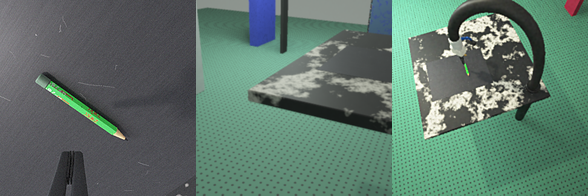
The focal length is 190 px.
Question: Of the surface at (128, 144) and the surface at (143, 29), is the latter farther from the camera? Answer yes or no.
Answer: No

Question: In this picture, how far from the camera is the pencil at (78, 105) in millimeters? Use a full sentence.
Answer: The pencil at (78, 105) lies at roughly 172 millimeters from the camera.

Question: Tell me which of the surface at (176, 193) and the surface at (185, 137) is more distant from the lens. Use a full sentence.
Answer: Of the pair the surface at (176, 193) and the surface at (185, 137), the one farther out is the surface at (176, 193).

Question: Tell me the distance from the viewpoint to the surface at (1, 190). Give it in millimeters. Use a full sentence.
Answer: From the viewpoint of this photo, the surface at (1, 190) is 226 millimeters away.

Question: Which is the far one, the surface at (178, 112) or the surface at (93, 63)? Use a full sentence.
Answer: In this photo, of the surface at (178, 112) and the surface at (93, 63), the more distant one is the surface at (178, 112).

